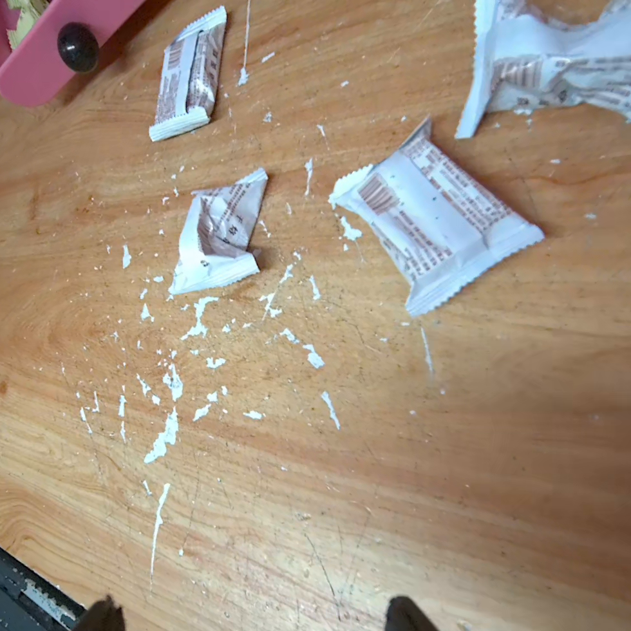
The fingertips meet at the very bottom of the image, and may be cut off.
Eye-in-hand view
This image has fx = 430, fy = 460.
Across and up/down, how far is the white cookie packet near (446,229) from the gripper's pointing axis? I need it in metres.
0.08 metres right and 0.06 metres up
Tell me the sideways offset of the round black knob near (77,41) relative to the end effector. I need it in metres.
0.14 metres left
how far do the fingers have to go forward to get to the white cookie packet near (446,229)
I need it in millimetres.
Around 123 millimetres
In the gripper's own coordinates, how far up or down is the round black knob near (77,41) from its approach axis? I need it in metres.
0.16 metres up
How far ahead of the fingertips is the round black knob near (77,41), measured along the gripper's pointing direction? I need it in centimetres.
Around 35 centimetres
